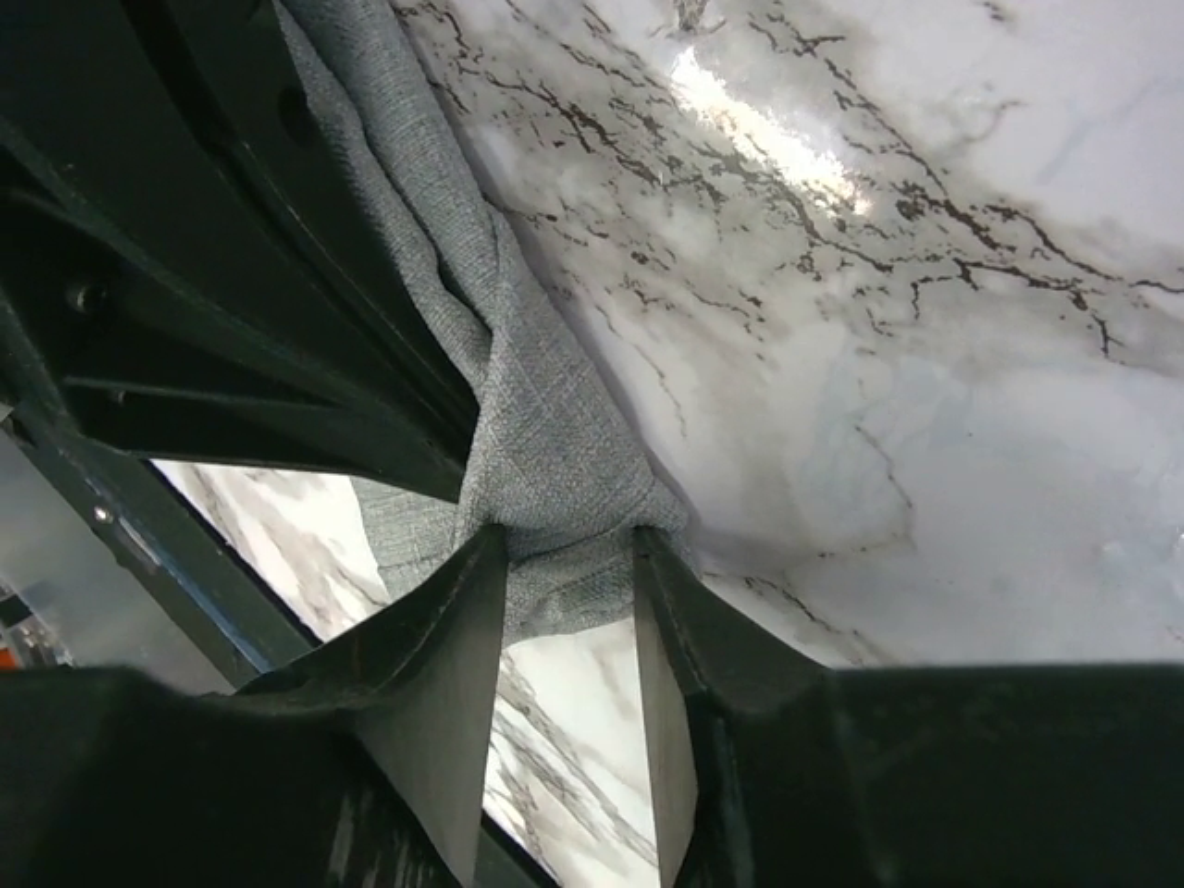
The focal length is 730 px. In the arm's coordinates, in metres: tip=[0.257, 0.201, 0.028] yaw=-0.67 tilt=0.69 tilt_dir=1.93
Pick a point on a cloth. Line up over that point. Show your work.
Cloth: at (561, 472)
Going straight down, the gripper lands at: (567, 543)
Gap right in the picture ≈ -0.001 m
Gap up in the picture ≈ 0.017 m
Picture right, in the arm's axes = (cos(yaw), sin(yaw)) = (cos(-0.67), sin(-0.67)) = (0.784, -0.621)
Picture up, in the arm's axes = (-sin(yaw), cos(yaw)) = (0.621, 0.784)
Move = gap right × picture right + gap up × picture up = -0.001 × (0.784, -0.621) + 0.017 × (0.621, 0.784) = (0.010, 0.014) m
New position = tip + move = (0.257, 0.201) + (0.010, 0.014) = (0.267, 0.215) m
Length of the move = √(0.010² + 0.014²) = 0.017 m
Lined up before the move (within 0.02 m)? 0.017 < 0.02, so yes
